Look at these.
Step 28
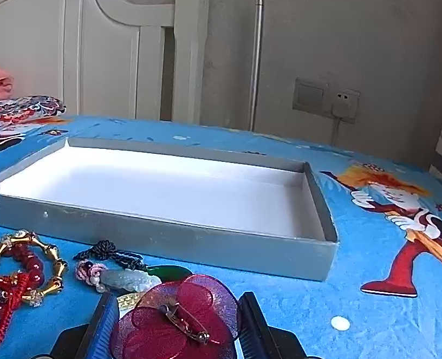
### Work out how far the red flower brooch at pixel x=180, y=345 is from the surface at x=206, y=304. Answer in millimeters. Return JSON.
{"estimate_mm": 18}

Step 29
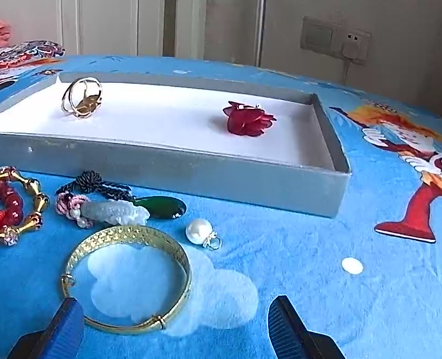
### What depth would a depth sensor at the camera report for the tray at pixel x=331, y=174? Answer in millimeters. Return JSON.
{"estimate_mm": 185}

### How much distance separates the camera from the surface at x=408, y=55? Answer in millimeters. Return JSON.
{"estimate_mm": 710}

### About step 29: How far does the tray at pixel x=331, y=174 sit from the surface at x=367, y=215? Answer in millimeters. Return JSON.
{"estimate_mm": 52}

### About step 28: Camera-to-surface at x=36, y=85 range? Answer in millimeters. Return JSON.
{"estimate_mm": 1107}

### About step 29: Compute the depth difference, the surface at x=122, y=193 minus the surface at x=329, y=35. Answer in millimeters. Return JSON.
{"estimate_mm": -574}

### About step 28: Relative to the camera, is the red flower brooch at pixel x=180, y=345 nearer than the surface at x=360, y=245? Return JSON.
{"estimate": true}

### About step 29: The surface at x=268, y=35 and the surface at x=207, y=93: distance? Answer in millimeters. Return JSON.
{"estimate_mm": 589}

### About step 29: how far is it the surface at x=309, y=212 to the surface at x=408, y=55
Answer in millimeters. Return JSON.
{"estimate_mm": 744}

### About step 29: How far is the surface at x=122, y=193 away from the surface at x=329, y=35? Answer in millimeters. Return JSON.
{"estimate_mm": 768}

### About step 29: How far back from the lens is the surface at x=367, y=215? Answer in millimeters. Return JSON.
{"estimate_mm": 212}

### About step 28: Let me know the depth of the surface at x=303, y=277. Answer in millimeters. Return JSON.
{"estimate_mm": 220}

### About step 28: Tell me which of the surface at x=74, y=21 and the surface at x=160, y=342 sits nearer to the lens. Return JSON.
{"estimate": "surface at x=160, y=342"}

